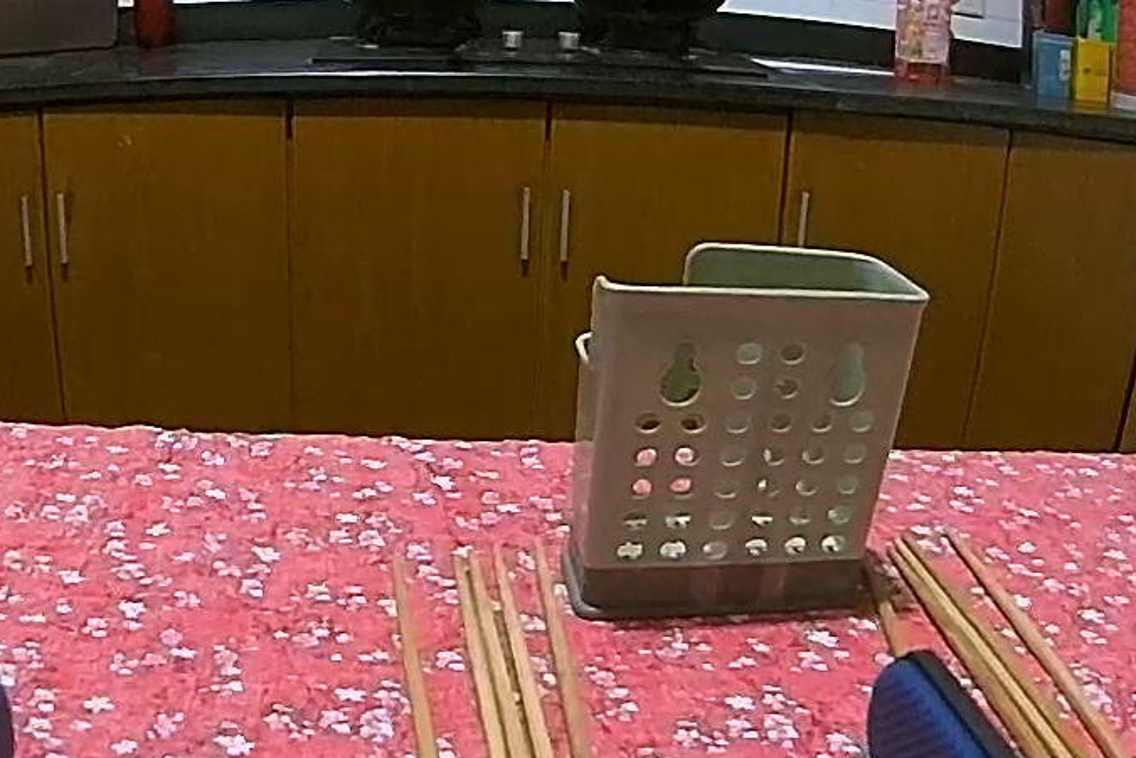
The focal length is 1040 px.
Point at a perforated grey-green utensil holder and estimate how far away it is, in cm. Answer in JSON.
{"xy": [744, 396], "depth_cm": 38.3}
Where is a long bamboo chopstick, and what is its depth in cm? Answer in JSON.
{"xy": [556, 639], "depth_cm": 39.6}
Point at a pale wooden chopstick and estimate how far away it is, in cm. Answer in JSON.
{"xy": [472, 617], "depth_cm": 41.1}
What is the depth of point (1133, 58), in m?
1.666
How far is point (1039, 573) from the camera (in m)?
0.442
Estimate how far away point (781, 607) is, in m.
0.422
